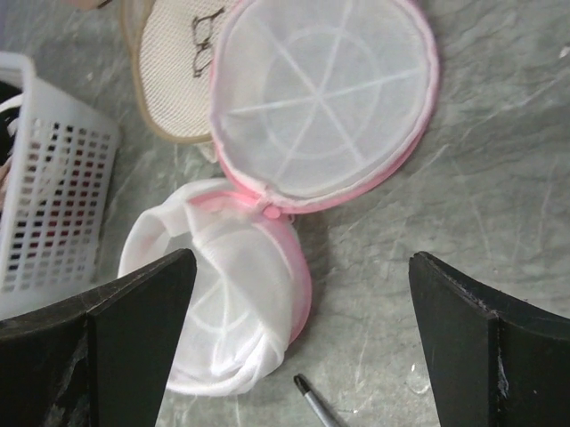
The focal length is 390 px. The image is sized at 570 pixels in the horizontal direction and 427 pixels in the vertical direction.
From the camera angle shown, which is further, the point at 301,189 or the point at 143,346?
the point at 301,189

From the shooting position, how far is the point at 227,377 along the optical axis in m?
0.268

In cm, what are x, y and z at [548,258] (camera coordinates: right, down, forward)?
(13.1, 2.2, 18.1)

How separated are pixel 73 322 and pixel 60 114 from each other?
351 mm

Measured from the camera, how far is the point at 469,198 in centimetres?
20.7

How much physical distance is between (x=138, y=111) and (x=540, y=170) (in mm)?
385

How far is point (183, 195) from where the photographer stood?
29.9 centimetres

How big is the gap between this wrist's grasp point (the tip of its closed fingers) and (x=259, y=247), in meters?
0.092

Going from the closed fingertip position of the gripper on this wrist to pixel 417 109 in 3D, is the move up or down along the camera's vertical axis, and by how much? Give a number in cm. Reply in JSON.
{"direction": "up", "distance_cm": 7.8}

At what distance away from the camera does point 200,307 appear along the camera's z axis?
0.329 meters

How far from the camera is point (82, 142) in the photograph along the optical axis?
0.403 meters

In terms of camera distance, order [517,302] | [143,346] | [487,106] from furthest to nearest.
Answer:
[487,106]
[143,346]
[517,302]

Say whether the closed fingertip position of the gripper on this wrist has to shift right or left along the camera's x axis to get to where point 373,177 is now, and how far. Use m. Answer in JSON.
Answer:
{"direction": "right", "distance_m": 0.045}

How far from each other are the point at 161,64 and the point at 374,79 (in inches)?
7.90

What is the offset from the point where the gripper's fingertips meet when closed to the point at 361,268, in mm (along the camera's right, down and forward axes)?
(43, 17, 97)

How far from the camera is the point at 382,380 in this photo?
0.761ft

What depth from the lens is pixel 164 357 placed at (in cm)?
12.3

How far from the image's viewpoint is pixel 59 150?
379mm

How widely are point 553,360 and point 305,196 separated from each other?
0.626 ft

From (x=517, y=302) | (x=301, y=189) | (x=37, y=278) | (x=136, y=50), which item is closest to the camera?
(x=517, y=302)

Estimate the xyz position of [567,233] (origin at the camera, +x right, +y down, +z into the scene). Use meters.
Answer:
(0.138, 0.010, 0.176)

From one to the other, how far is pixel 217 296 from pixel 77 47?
0.421 meters

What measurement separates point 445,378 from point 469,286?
28 millimetres

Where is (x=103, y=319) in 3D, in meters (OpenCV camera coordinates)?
(-0.040, 0.024, 0.089)

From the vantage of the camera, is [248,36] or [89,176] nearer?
[248,36]

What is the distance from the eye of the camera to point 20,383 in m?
0.066

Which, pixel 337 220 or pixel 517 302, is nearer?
pixel 517 302
